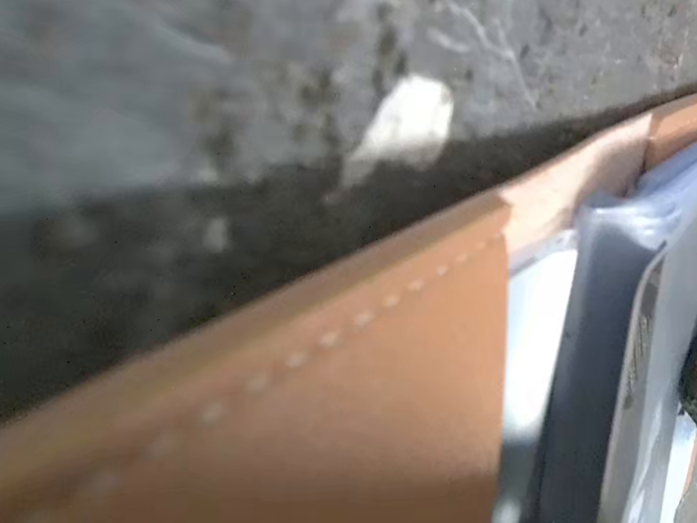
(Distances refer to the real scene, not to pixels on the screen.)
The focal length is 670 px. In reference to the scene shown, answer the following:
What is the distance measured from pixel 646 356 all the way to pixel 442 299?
0.158 ft

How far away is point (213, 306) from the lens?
5.1 centimetres

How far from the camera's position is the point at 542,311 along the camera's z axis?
74 mm

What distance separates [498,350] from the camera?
6.7 cm

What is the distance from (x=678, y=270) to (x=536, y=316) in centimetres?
3.5

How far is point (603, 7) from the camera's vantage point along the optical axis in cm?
7.7

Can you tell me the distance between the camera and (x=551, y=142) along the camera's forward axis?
3.00 inches

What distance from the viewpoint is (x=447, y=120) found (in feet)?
0.20

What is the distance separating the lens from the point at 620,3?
0.08 meters

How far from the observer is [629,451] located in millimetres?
94

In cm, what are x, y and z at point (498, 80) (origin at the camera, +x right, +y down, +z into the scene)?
(1.5, -1.7, 6.6)

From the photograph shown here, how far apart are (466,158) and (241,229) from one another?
0.03 m

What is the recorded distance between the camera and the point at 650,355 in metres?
0.09

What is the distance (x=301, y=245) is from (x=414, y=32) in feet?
0.06

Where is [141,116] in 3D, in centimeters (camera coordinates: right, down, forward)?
(-1.1, -0.8, 4.3)

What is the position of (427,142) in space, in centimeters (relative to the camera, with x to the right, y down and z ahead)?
(0.7, -1.0, 6.1)
